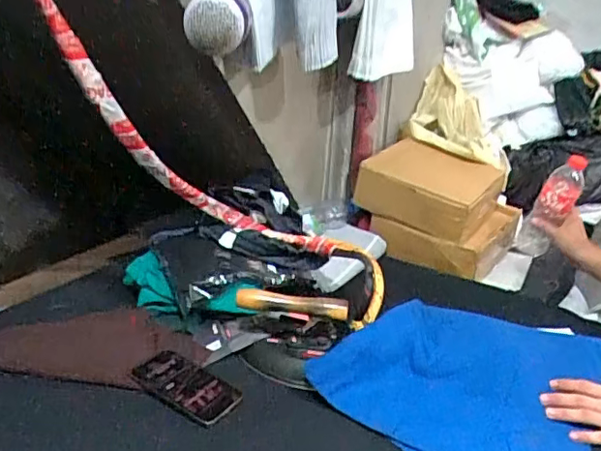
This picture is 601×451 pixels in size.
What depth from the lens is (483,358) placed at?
822 mm

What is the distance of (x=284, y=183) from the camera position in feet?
3.874

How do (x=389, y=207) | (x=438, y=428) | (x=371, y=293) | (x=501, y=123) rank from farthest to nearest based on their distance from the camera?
(x=501, y=123) → (x=389, y=207) → (x=371, y=293) → (x=438, y=428)

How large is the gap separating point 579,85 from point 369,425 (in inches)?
47.08

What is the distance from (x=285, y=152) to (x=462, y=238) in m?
0.407

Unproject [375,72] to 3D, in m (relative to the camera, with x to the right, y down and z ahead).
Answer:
(0.145, -0.293, 1.053)

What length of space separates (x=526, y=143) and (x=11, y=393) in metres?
1.291

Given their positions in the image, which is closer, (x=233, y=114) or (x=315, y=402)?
(x=315, y=402)

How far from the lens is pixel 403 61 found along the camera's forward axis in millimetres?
1107

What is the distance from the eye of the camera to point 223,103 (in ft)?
3.023

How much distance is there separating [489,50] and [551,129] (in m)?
0.268

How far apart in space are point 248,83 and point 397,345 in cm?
47.5

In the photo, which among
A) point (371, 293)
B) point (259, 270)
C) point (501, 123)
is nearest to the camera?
point (371, 293)

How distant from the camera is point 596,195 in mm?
1446

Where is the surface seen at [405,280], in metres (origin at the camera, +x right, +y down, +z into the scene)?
(0.220, 0.115, 1.156)

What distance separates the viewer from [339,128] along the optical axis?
3.844 feet

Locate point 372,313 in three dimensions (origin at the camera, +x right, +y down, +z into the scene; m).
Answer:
(0.108, 0.132, 0.832)

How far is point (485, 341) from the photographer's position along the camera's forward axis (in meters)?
0.848

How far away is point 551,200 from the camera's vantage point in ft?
3.485

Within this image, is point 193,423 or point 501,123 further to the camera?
point 501,123

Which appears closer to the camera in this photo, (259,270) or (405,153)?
(259,270)

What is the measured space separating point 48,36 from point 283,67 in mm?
405

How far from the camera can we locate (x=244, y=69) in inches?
32.56
